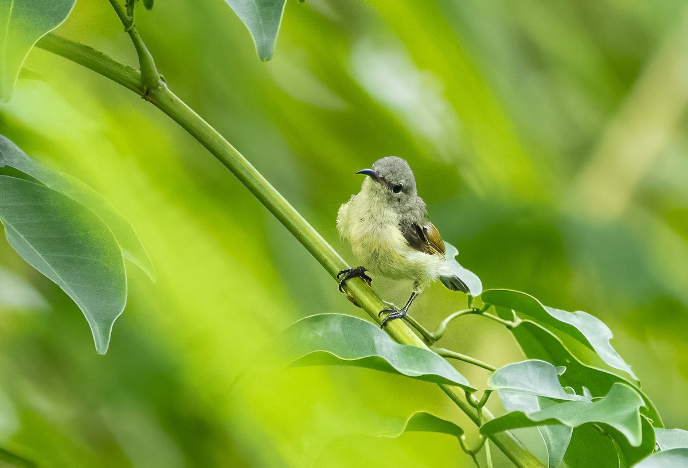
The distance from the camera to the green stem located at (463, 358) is 38.5 cm.
